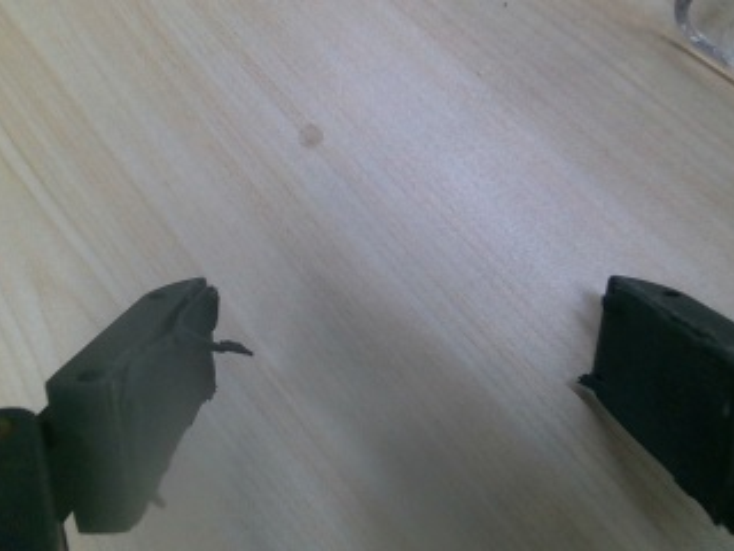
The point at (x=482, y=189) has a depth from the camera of 11.4 cm.
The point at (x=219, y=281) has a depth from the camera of 12.2 cm.
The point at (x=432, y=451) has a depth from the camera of 10.5 cm.
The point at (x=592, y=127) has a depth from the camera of 11.2 cm.
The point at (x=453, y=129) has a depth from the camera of 11.8 cm.
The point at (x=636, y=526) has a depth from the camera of 9.6 cm.
